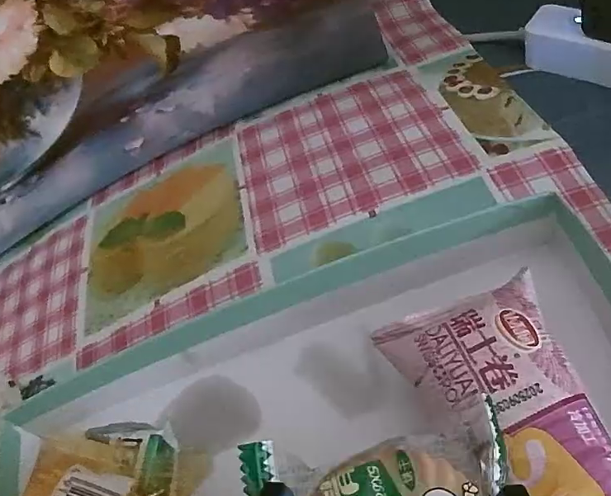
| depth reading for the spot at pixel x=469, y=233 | 20.1 cm. |
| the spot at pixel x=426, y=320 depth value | 17.3 cm. |
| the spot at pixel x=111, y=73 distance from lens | 32.2 cm. |
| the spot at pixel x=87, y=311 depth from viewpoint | 29.1 cm. |
